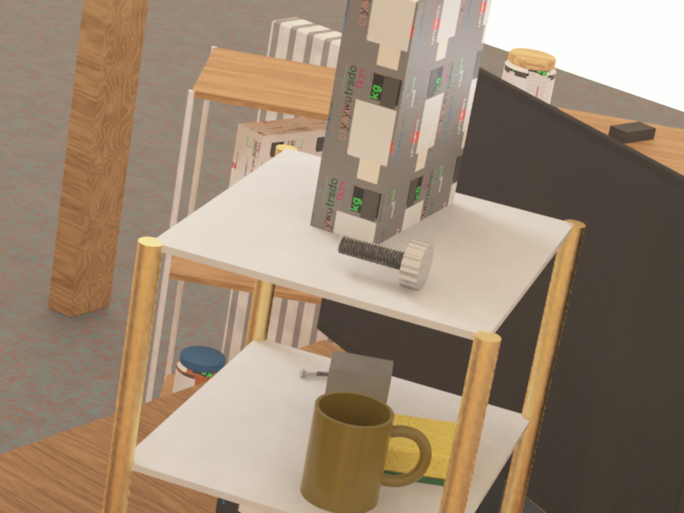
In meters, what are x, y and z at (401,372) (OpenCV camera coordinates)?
(0.065, 0.126, 2.070)

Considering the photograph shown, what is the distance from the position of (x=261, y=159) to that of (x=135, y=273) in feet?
4.518

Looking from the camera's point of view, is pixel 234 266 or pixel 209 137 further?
pixel 209 137

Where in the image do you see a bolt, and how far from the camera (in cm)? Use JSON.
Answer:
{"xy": [312, 373], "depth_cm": 177.4}

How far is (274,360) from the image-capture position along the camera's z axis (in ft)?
5.910

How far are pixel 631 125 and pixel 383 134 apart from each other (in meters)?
1.453

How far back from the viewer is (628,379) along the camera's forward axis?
1.759 meters

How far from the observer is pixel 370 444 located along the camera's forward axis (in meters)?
1.524

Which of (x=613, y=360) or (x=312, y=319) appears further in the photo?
(x=312, y=319)

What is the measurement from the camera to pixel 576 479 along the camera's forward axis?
72.13 inches

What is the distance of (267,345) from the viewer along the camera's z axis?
1.830 meters

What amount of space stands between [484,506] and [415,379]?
160mm

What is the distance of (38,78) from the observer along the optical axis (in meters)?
5.695

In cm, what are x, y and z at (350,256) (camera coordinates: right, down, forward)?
(0.6, 0.0, 150.7)

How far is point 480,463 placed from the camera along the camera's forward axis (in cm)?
166.8

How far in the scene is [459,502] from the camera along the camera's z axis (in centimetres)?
146.9

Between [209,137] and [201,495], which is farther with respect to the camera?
[209,137]

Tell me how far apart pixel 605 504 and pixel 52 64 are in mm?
4296
